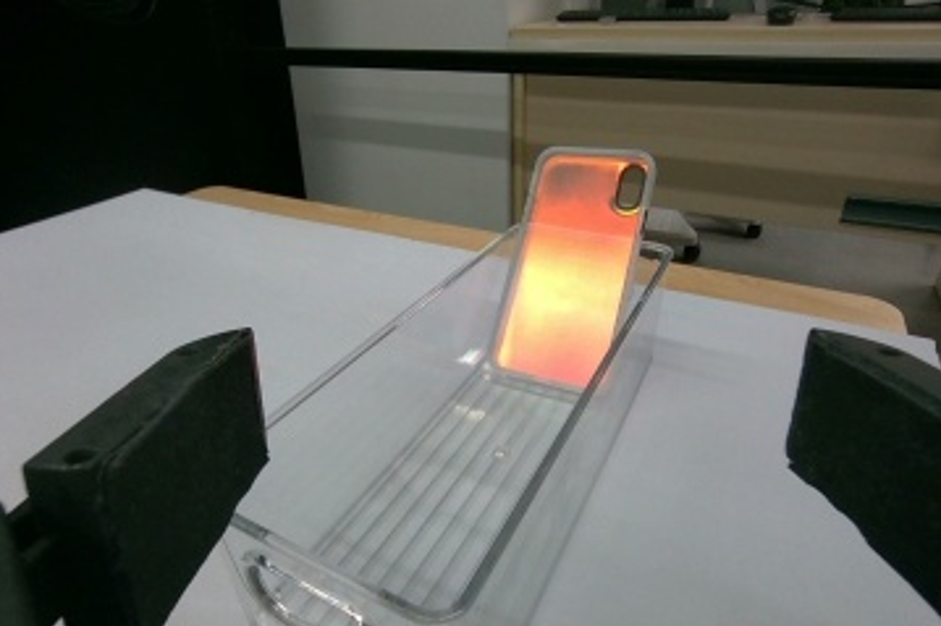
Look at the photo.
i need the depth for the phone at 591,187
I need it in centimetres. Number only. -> 34.7
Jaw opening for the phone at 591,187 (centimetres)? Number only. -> 6.9
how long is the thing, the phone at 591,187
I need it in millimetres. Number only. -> 145
